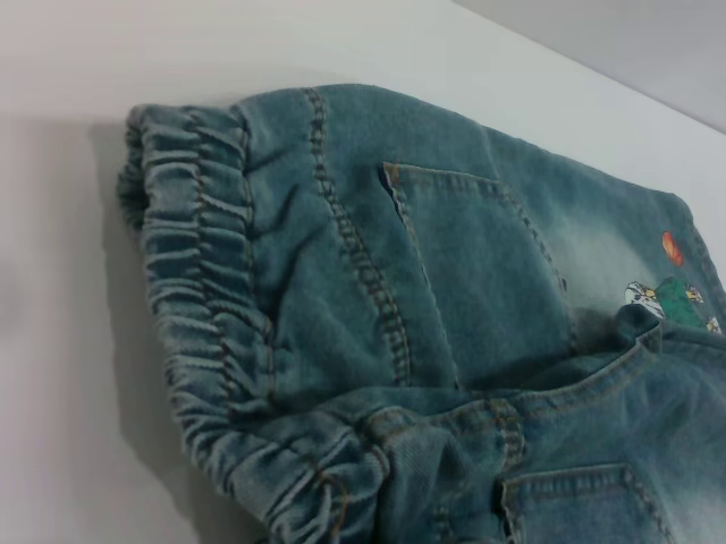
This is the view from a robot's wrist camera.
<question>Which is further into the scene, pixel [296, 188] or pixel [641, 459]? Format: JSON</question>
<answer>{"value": "pixel [641, 459]"}</answer>
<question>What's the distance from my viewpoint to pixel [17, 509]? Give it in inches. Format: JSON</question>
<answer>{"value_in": 7.3}</answer>
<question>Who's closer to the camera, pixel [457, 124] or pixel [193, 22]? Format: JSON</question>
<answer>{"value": "pixel [193, 22]"}</answer>
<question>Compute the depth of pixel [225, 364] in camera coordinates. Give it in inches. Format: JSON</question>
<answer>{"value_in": 8.8}</answer>
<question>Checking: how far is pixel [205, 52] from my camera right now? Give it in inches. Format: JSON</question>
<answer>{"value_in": 11.9}</answer>
